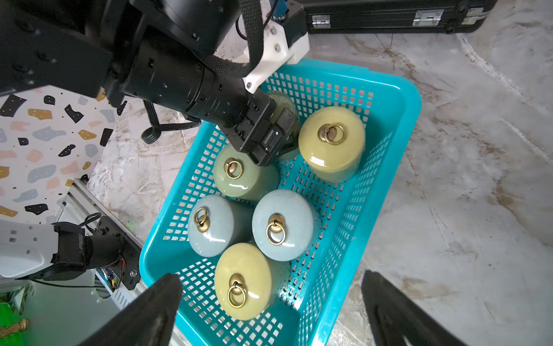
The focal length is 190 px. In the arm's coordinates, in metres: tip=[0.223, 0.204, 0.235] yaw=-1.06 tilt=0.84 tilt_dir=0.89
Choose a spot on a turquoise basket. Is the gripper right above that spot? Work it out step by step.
Turquoise basket: at (319, 84)
Going straight down, the gripper lands at: (327, 253)
Offset right in the picture ~ 0.015 m, after correcting for the viewing angle (in raw pixels, the point is left of the landing spot)
Offset up in the picture ~ 0.204 m
Picture right, in the arm's axes = (cos(yaw), sin(yaw)) = (cos(-1.06), sin(-1.06)) = (0.489, -0.872)
Picture up, in the arm's axes = (-sin(yaw), cos(yaw)) = (0.872, 0.489)
Move = offset right * picture right + offset up * picture up = 0.015 * (0.489, -0.872) + 0.204 * (0.872, 0.489) = (0.185, 0.087) m
Target = tip + move = (0.223, 0.204) + (0.185, 0.087) = (0.408, 0.291) m
Length of the move = sqrt(0.185**2 + 0.087**2) = 0.204 m
Lined up (within 0.02 m)? 0.204 >= 0.02, so no
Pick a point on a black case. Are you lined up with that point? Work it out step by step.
Black case: at (331, 16)
Going straight down, the gripper lands at: (327, 253)
Offset right in the picture ~ 0.038 m
Offset up in the picture ~ 0.364 m
Picture right, in the arm's axes = (cos(yaw), sin(yaw)) = (cos(-1.06), sin(-1.06)) = (0.489, -0.872)
Picture up, in the arm's axes = (-sin(yaw), cos(yaw)) = (0.872, 0.489)
Move = offset right * picture right + offset up * picture up = 0.038 * (0.489, -0.872) + 0.364 * (0.872, 0.489) = (0.336, 0.145) m
Target = tip + move = (0.223, 0.204) + (0.336, 0.145) = (0.559, 0.349) m
Length of the move = sqrt(0.336**2 + 0.145**2) = 0.366 m
Lined up (within 0.02 m)? 0.366 >= 0.02, so no
